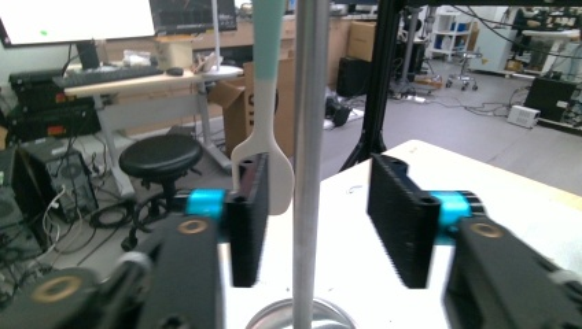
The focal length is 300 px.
From the camera, how far is pixel (4, 218)? I need it in metres. Just the number.
1.12
Distance of pixel (50, 26) from the lens? I need it in metres. Just the number.
1.21
How much distance separates the camera from pixel (51, 237)? I need it in metres. Just the number.
1.31
How much is the distance from pixel (409, 18) to pixel (95, 257)? I need it in metres. Just the number.
3.78
Estimate how far from the lens pixel (95, 257) is. I need it in metres. Just the number.
1.27
Camera distance of pixel (14, 98)? I need it in metres. Just the number.
2.09
Can you measure pixel (50, 26) to pixel (14, 263)? I need it in metres. Just the number.
0.96
